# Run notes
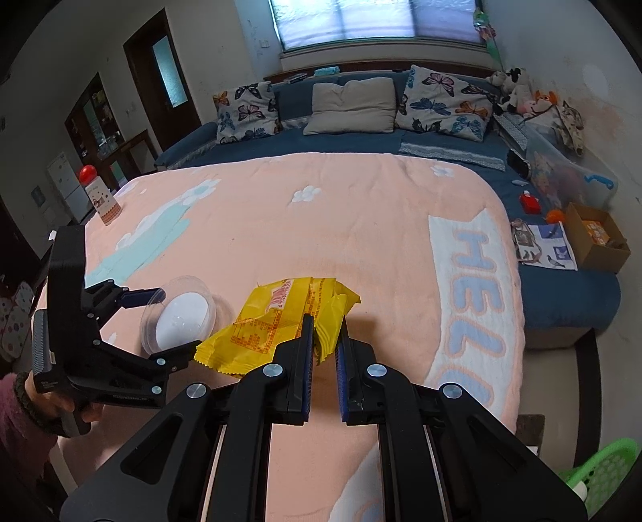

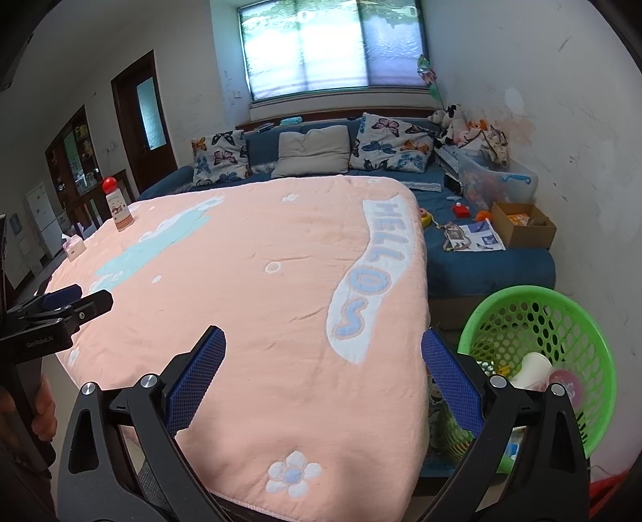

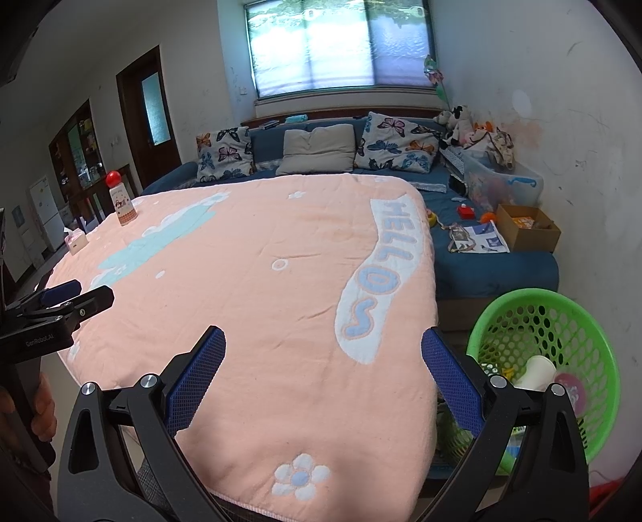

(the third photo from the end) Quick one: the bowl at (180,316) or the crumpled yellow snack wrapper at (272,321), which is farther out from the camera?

the bowl

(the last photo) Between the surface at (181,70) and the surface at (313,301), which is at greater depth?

the surface at (181,70)

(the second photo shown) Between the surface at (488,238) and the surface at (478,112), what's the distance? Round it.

about 1.08 m

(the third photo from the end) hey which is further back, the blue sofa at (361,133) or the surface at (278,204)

the blue sofa at (361,133)

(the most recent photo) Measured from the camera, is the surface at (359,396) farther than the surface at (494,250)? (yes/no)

no

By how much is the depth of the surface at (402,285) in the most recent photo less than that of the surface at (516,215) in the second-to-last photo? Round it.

0.57 m

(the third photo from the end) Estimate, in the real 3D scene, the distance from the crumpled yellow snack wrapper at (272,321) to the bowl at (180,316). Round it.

about 0.15 m

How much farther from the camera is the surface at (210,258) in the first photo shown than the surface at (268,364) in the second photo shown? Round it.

0.07 m

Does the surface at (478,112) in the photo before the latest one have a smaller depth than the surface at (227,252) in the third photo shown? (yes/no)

no

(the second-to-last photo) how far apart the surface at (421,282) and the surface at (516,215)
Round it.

about 0.97 m

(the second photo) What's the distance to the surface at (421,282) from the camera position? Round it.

about 0.31 m

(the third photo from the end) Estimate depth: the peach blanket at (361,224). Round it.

about 0.29 m

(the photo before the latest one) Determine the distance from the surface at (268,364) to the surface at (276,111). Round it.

about 2.81 m

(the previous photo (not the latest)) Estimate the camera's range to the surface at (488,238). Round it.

about 0.83 m

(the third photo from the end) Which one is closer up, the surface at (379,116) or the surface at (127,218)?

the surface at (127,218)

